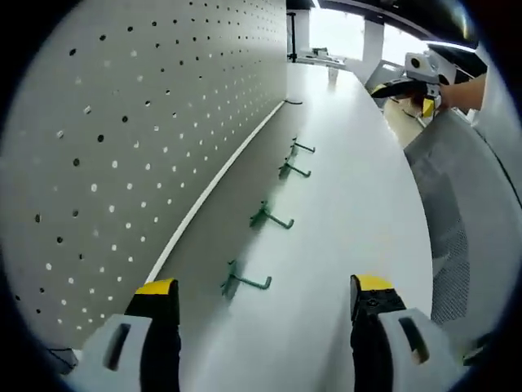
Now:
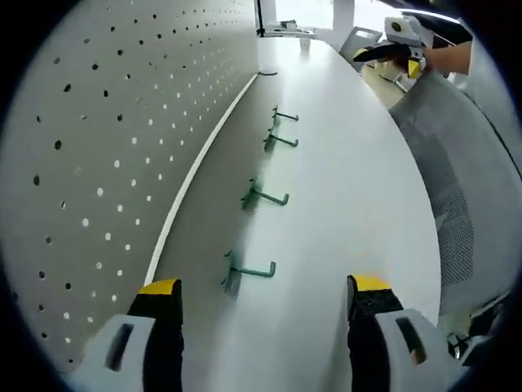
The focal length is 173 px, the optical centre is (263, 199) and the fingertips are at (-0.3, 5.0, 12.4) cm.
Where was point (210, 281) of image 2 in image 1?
[210, 283]
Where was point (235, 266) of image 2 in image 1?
[235, 274]
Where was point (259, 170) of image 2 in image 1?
[271, 194]
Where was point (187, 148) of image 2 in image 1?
[207, 165]
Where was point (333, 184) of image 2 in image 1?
[337, 215]
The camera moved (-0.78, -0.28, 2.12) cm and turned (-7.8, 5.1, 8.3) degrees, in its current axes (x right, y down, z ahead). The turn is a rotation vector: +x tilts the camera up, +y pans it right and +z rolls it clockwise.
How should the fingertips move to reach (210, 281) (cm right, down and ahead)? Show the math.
Same point in image 1: (210, 283)
Lens distortion: too large to triangulate
Depth: about 14.8 cm
Right of the camera: about -5.1 cm
Down from the camera: about 7.9 cm
Offset = (right, down, depth) - fingertips = (-5.1, 7.9, 14.8) - (-0.3, 5.0, 12.4) = (-4.8, 2.9, 2.4) cm
Between the fingers? no
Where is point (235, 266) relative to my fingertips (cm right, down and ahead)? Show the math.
Same point in image 1: (235, 274)
Lens distortion: too large to triangulate
Depth: about 15.4 cm
Right of the camera: about -2.6 cm
Down from the camera: about 6.3 cm
Offset = (right, down, depth) - fingertips = (-2.6, 6.3, 15.4) - (-0.3, 5.0, 12.4) = (-2.3, 1.3, 3.0) cm
Between the fingers? no
